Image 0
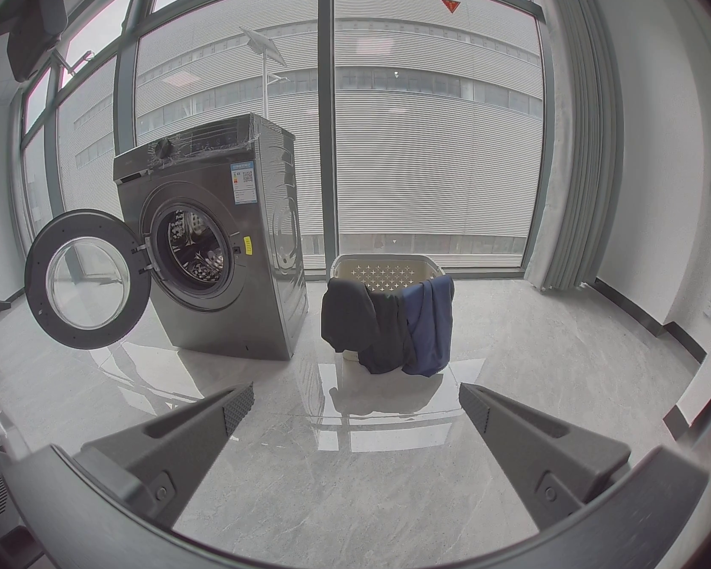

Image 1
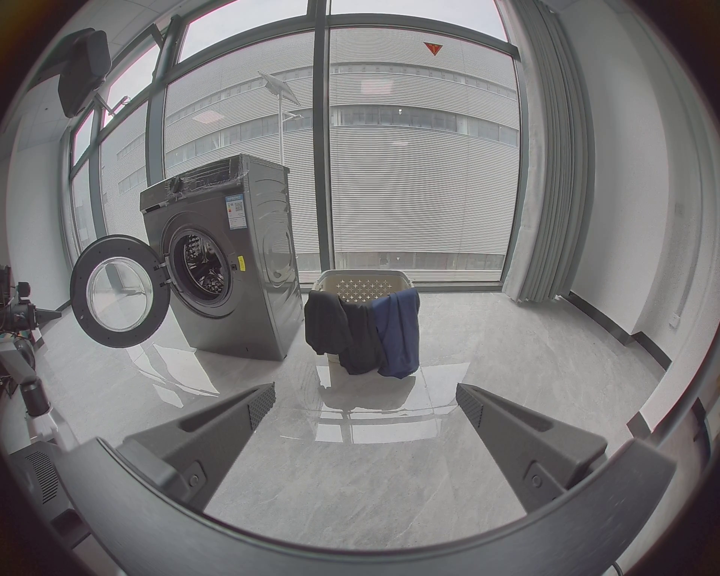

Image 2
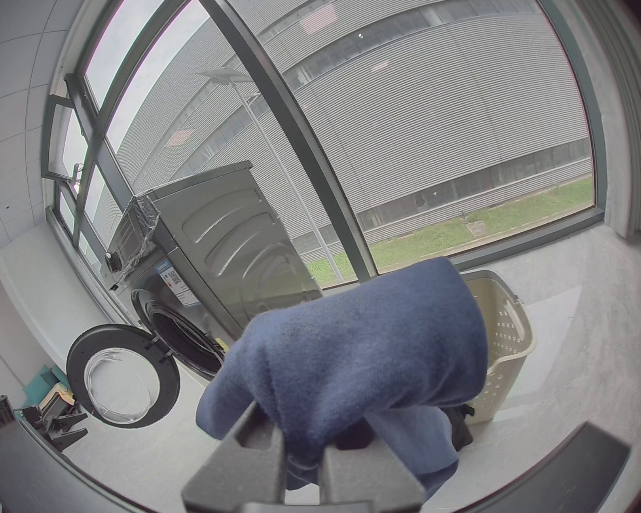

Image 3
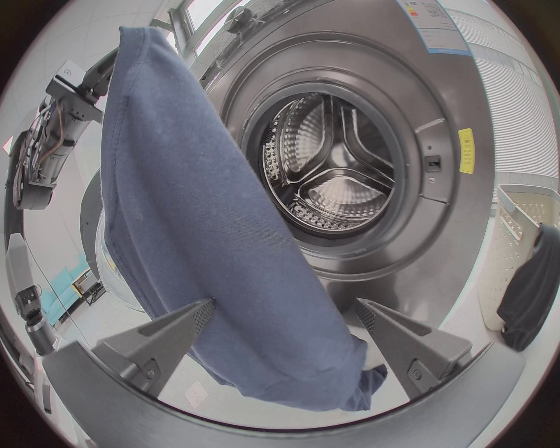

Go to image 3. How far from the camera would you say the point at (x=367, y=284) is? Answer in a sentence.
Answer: The distance from the camera to the point at (x=367, y=284) is 28.1 centimeters.
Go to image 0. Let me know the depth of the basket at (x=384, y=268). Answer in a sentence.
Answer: From where the picture was taken, the basket at (x=384, y=268) is about 90.2 centimeters away.
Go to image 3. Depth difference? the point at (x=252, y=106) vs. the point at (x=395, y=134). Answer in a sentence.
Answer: The point at (x=252, y=106) is farther from the camera than the point at (x=395, y=134) by 8.7 centimeters.
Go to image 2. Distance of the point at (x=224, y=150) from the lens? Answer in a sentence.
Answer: From the lens, the point at (x=224, y=150) is about 93.3 centimeters away.
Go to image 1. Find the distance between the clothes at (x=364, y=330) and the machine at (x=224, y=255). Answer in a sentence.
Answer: From the clothes at (x=364, y=330) to the machine at (x=224, y=255) it is 57.3 centimeters.
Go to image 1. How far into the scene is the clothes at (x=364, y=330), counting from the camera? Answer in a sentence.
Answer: The camera sees the clothes at (x=364, y=330) at a depth of 66.6 centimeters.
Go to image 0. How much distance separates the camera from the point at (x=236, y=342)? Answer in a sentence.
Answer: The point at (x=236, y=342) has a depth from the camera of 77.6 centimeters.
